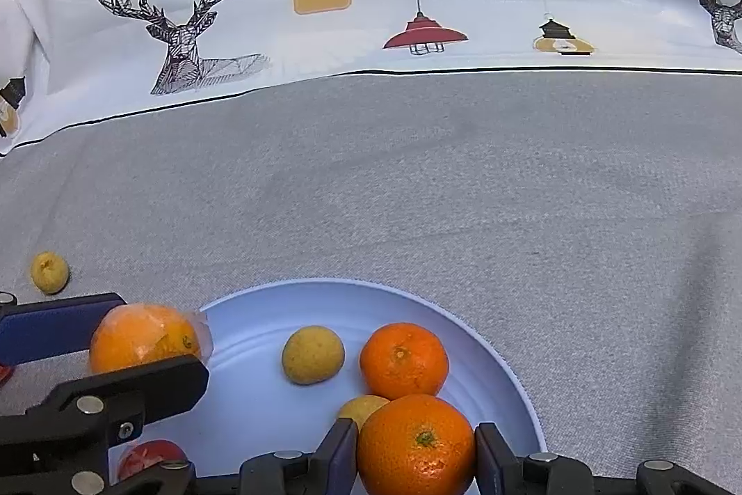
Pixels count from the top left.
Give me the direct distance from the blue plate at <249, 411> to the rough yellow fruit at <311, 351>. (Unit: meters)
roughly 0.042 m
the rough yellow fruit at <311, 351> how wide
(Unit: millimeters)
roughly 29 mm
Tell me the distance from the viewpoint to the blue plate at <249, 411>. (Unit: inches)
roughly 9.3 in
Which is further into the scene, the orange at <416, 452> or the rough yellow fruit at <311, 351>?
the rough yellow fruit
